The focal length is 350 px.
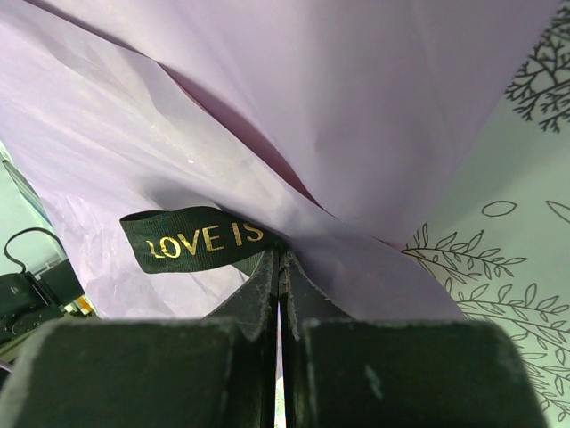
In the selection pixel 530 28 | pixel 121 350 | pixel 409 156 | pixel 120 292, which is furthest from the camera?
pixel 120 292

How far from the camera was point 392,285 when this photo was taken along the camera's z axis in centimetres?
12.0

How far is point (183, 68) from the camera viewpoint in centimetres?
11.1

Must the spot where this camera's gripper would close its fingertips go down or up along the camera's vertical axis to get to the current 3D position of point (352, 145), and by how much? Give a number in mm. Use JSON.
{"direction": "up", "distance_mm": 36}

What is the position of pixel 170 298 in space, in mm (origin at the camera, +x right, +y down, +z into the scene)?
(-73, 53, 223)

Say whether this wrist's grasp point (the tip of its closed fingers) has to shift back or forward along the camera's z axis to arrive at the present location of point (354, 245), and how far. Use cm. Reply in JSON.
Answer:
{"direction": "back", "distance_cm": 3.2}

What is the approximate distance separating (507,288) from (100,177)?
17.8 centimetres

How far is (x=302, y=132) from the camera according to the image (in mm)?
100

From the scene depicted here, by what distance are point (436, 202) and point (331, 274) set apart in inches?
2.12

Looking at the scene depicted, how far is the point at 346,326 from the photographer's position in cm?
3.3

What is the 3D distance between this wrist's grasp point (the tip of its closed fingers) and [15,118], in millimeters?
149

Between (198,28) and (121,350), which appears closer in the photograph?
(121,350)

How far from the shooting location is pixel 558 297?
0.082 metres

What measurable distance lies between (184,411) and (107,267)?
0.787 ft

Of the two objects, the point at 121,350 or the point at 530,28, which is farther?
the point at 530,28

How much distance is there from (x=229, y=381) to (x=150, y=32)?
0.109 meters

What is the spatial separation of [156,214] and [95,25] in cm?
7.1

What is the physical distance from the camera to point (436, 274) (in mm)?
104

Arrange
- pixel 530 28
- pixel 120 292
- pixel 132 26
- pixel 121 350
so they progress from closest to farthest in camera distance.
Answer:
pixel 121 350 → pixel 530 28 → pixel 132 26 → pixel 120 292

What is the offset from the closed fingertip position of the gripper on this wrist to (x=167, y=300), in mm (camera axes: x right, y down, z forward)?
(-73, 38, 78)

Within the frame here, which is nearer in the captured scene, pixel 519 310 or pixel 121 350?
pixel 121 350

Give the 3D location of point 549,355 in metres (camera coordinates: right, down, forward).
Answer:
(0.071, 0.037, 0.092)

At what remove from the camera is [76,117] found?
15.1cm

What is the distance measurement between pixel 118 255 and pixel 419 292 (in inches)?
7.52

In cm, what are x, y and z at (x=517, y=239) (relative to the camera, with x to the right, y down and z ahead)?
(5.5, 0.6, 8.2)

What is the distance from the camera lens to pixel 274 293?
0.096 metres

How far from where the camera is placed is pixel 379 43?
0.246 ft
